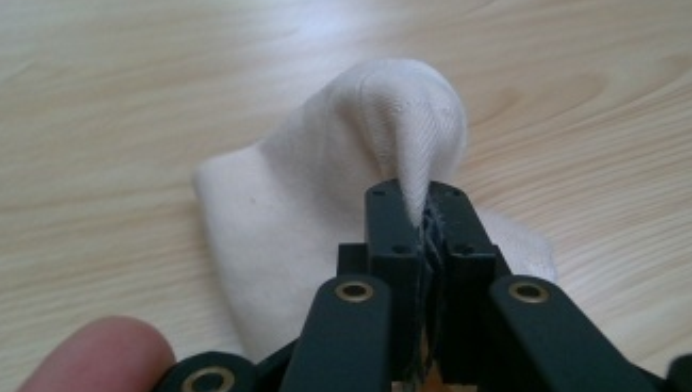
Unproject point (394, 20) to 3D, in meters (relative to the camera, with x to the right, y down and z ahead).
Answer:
(0.022, -0.078, 0.206)

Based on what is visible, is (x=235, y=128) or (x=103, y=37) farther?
(x=103, y=37)

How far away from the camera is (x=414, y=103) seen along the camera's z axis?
111 mm

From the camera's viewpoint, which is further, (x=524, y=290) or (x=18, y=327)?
(x=18, y=327)

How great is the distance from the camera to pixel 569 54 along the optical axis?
198 mm

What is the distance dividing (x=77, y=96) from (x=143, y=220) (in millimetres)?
63

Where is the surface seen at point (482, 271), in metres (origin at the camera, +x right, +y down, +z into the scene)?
(0.023, 0.013, 0.077)

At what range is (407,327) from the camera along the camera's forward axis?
0.080m

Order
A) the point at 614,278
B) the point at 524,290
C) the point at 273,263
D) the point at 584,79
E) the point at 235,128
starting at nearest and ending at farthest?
the point at 524,290 → the point at 273,263 → the point at 614,278 → the point at 235,128 → the point at 584,79

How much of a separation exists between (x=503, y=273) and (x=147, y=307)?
9.7cm

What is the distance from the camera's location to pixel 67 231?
0.466 ft

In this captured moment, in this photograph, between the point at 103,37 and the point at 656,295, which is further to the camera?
the point at 103,37

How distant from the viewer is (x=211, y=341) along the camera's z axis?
118 millimetres

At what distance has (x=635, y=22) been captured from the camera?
213mm

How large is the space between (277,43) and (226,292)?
0.114 meters

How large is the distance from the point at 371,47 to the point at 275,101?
0.163 ft

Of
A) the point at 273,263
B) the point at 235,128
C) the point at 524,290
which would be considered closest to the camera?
the point at 524,290

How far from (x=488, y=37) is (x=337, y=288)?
0.167m

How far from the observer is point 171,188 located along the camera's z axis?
15.2 centimetres

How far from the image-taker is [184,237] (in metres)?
0.142

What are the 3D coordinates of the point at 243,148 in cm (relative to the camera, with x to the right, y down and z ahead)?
(-3.5, -1.6, 16.2)

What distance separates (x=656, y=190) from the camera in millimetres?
158
